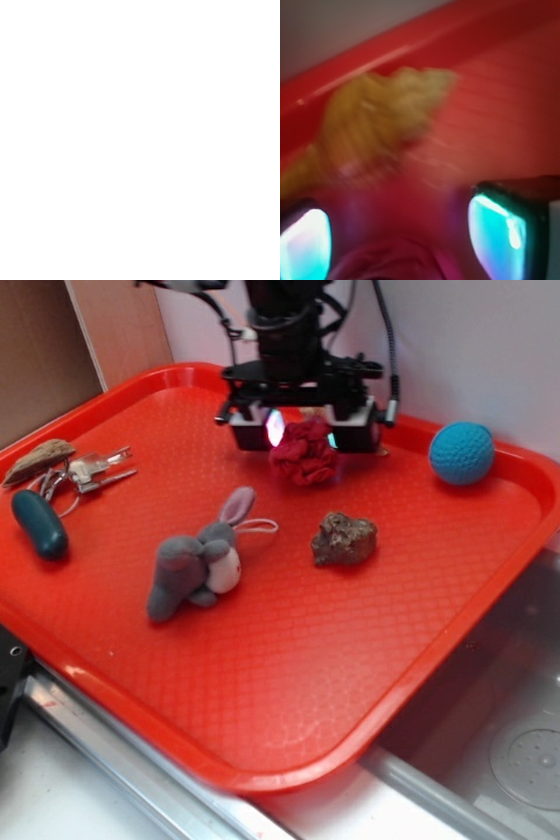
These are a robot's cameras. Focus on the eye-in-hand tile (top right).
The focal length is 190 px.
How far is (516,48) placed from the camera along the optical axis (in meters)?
0.10

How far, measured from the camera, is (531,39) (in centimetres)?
10.7

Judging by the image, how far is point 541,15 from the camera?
4.30 inches

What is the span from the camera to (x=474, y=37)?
104mm

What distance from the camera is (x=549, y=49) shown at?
0.11m

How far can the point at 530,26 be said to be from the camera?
0.354 feet

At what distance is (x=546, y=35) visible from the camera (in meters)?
0.11

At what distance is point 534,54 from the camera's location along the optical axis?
10.6 centimetres

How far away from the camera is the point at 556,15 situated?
0.361ft
